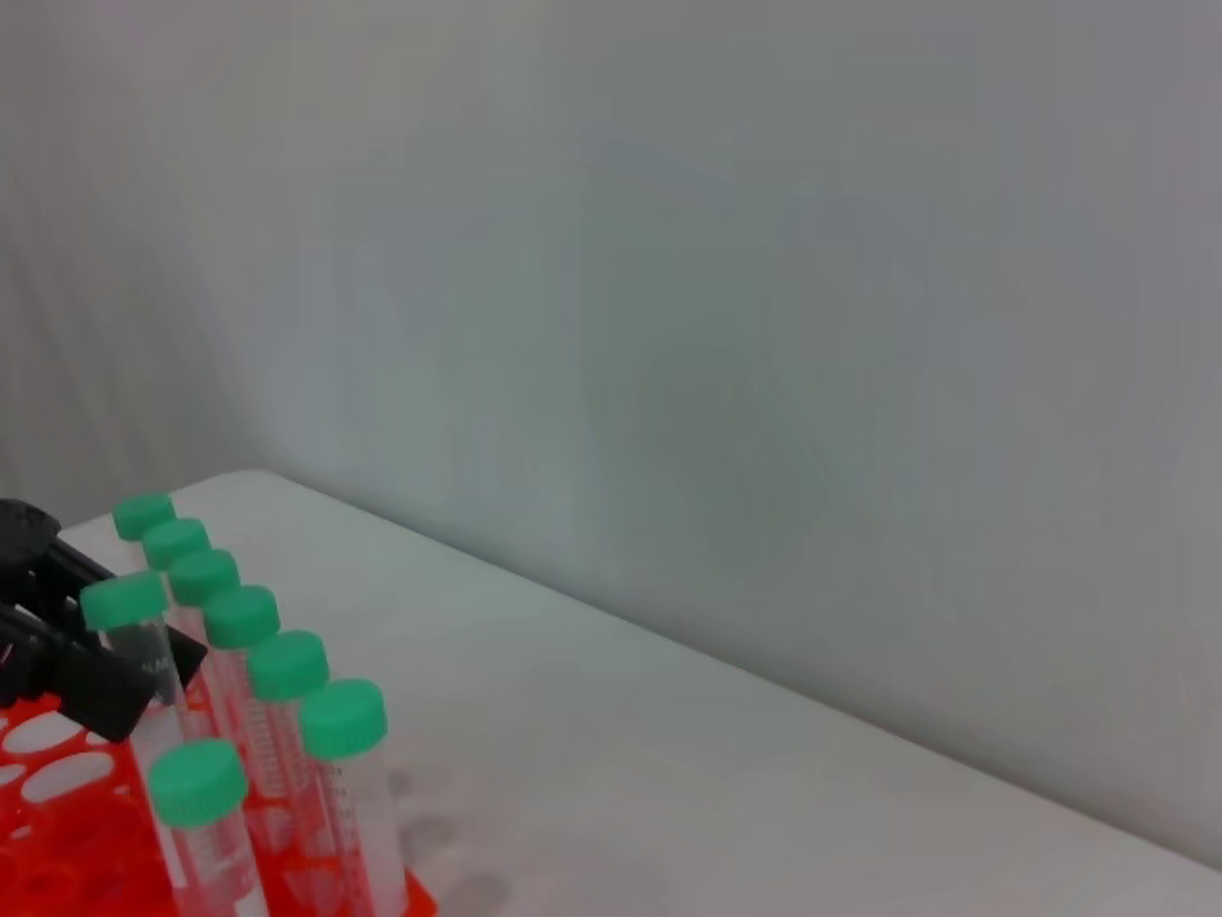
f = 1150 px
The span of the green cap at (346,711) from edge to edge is 22 mm.
